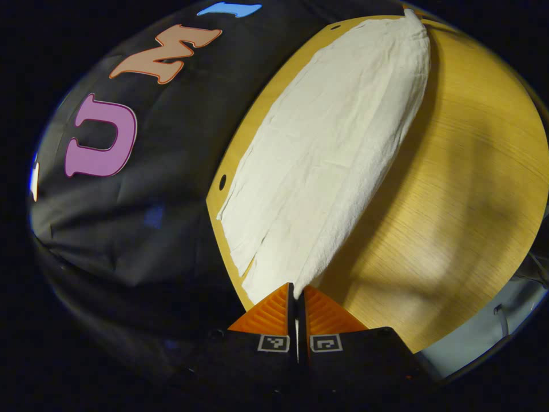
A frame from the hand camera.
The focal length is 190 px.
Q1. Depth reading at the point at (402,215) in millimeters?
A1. 129

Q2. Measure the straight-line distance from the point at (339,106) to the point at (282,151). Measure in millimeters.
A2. 132

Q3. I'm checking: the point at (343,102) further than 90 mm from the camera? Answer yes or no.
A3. Yes.

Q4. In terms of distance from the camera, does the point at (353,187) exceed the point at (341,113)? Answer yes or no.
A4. No.

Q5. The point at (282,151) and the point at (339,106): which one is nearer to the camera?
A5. point at (339,106)

